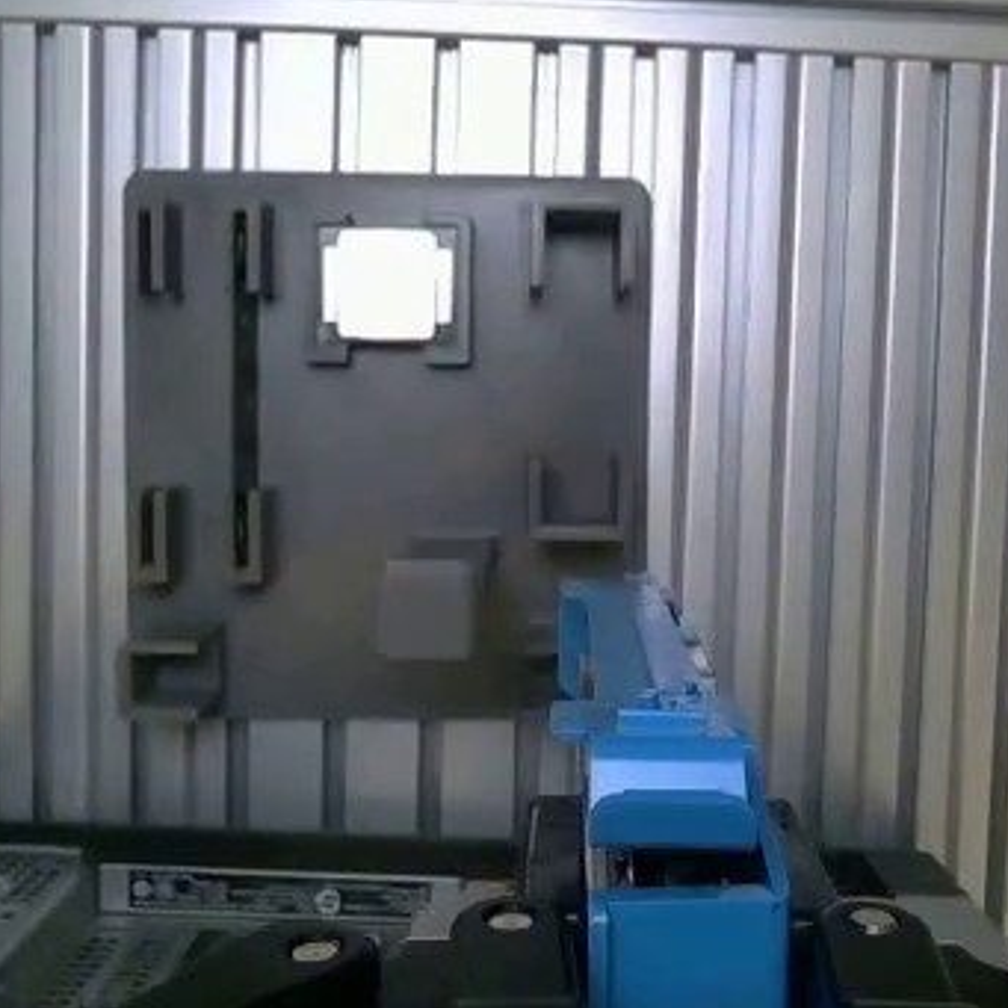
**Question:** Suppose the right side of the image were blacked out. Would the disk be hidden?
**Answer:** yes

**Question:** Scanning the photo from the right edge inward, does the small square silver chip at x=385, y=288 show up later than the disk?
**Answer:** yes

**Question:** If a horizontal line sweeps up the photo from its bottom edge, which would it touch first, the disk or the small square silver chip at x=385, y=288?
**Answer:** the disk

**Question:** If pixel size alone were used to judge real size, would that method underestimate or overestimate the small square silver chip at x=385, y=288 relative to the disk?
**Answer:** underestimate

